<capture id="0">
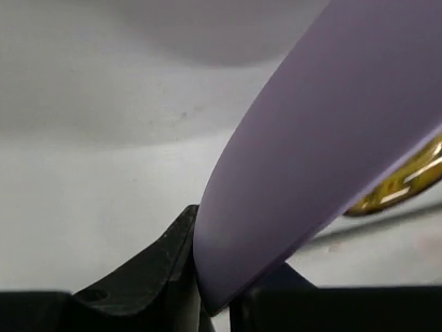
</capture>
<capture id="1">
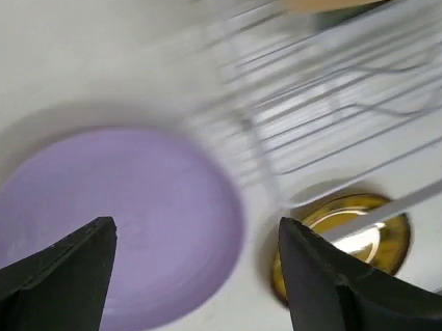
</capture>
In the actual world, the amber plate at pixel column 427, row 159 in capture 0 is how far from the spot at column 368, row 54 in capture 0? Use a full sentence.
The distance separating the amber plate at pixel column 427, row 159 in capture 0 and the spot at column 368, row 54 in capture 0 is roughly 0.358m.
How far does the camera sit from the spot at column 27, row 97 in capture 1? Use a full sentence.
The picture puts the spot at column 27, row 97 in capture 1 at a depth of 0.267m.
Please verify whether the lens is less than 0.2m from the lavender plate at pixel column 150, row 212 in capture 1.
No
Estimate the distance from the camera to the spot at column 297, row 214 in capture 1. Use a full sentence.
Seen from the camera, the spot at column 297, row 214 in capture 1 lies at a depth of 0.371m.
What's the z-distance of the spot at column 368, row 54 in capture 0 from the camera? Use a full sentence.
The range from the camera to the spot at column 368, row 54 in capture 0 is 0.065m.
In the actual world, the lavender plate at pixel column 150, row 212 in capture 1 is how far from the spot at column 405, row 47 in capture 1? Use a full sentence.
The lavender plate at pixel column 150, row 212 in capture 1 and the spot at column 405, row 47 in capture 1 sit about 0.239m from each other.
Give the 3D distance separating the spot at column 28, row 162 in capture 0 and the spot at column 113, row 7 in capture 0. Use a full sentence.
The distance of the spot at column 28, row 162 in capture 0 from the spot at column 113, row 7 in capture 0 is about 0.094m.
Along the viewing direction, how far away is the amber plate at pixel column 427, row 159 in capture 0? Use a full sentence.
Looking through the camera, the amber plate at pixel column 427, row 159 in capture 0 is about 0.382m away.
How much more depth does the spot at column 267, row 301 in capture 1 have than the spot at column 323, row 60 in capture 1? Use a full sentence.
The depth of the spot at column 267, row 301 in capture 1 exceeds that of the spot at column 323, row 60 in capture 1 by 0.111m.
